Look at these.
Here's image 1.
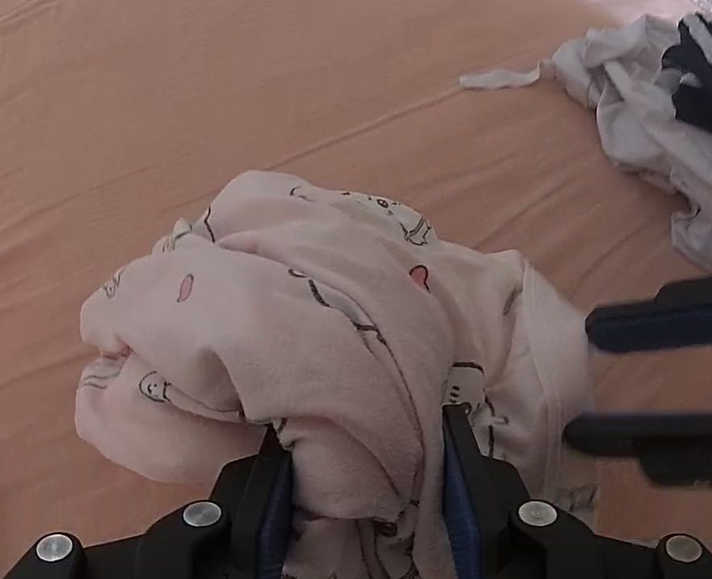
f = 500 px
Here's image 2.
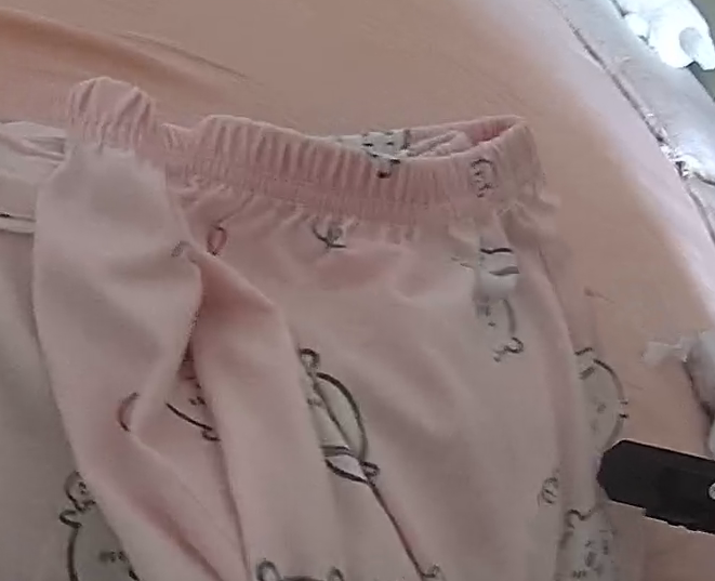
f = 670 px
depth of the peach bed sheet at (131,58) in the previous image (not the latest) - 13.9 inches
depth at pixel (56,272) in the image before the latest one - 10.2 inches
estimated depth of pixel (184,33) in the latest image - 11.9 inches
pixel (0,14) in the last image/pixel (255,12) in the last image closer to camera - Pixel (0,14) in the last image
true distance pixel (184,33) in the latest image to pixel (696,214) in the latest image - 29.2 inches
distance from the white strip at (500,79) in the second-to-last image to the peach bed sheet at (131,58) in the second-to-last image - 11.7 inches
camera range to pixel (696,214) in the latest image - 32.0 inches
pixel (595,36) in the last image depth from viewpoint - 39.9 inches
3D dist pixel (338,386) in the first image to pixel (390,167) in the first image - 8.5 inches
